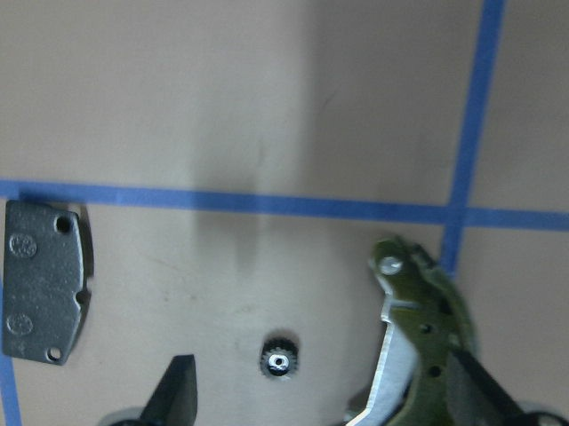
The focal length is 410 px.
- lateral gap from the gripper to the small dark toothed metal gear: 0.02 m left
- the small dark toothed metal gear z-depth: 0.25 m
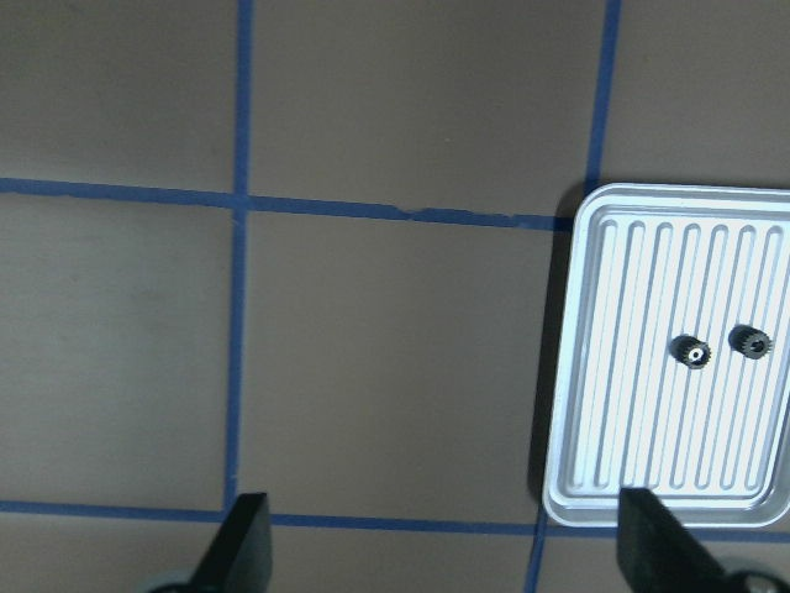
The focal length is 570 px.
- lateral gap from the gripper to the ribbed silvery metal tray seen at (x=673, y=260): 0.18 m right
- the ribbed silvery metal tray z-depth: 0.41 m
